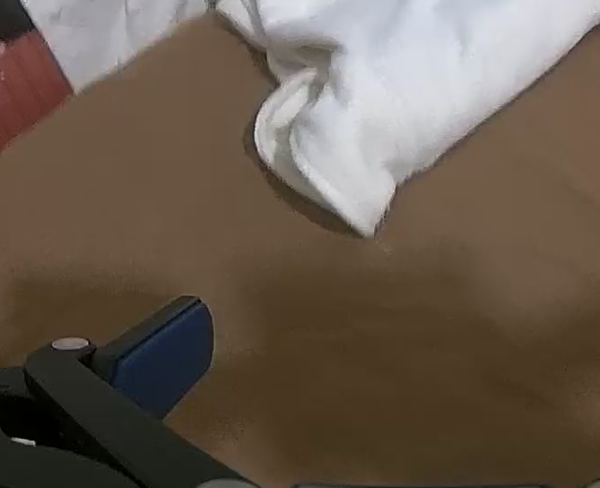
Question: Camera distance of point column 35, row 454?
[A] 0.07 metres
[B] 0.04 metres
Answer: [A]

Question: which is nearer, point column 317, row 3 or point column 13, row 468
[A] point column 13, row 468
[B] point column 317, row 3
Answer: [A]

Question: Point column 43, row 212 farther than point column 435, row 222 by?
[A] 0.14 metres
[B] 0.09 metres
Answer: [B]

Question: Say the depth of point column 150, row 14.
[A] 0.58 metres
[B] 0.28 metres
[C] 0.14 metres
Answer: [A]

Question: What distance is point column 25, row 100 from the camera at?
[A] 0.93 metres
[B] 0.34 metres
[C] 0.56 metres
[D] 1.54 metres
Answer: [C]

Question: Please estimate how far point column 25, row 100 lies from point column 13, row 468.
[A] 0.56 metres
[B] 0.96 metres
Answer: [A]

